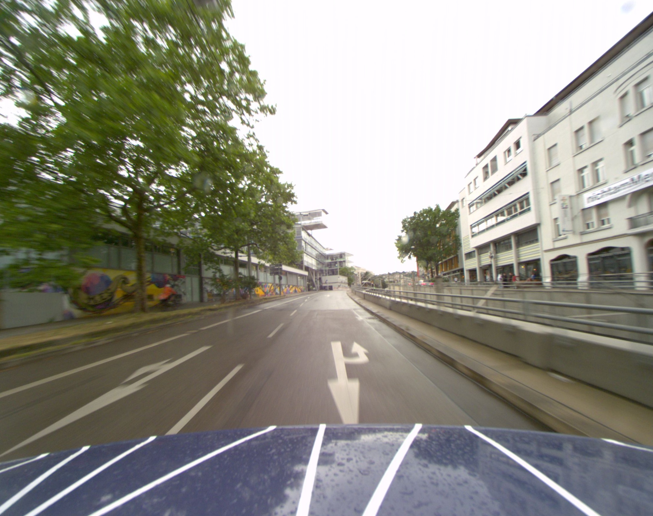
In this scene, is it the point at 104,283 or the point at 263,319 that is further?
the point at 104,283

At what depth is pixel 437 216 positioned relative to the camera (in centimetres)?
6181

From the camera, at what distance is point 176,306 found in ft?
64.5

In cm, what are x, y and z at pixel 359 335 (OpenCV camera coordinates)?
(102, 247, 876)

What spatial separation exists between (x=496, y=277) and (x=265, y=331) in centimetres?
3799

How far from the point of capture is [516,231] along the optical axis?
32914 millimetres

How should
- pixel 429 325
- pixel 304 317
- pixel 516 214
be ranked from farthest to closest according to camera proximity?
pixel 516 214 → pixel 304 317 → pixel 429 325

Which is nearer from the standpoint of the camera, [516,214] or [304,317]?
[304,317]

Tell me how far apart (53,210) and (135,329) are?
4.72 m

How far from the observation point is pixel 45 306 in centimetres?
1469

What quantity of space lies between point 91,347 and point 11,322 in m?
9.79

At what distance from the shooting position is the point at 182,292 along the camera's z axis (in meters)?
24.6

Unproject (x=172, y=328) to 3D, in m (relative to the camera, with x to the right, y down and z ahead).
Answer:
(-6.57, 3.02, 11.75)

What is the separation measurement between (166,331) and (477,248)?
146 feet

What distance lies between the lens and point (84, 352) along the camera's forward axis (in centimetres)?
780

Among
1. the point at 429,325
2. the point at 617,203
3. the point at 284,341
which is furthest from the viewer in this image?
the point at 617,203

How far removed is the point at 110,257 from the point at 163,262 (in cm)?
484

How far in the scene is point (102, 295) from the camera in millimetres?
17529

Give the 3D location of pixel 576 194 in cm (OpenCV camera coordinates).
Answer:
(2170, -545, 2548)

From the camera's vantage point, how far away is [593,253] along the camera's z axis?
78.9 ft

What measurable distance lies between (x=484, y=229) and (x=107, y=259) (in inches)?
1692

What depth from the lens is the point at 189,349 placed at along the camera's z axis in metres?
7.84

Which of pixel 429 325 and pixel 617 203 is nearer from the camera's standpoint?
pixel 429 325
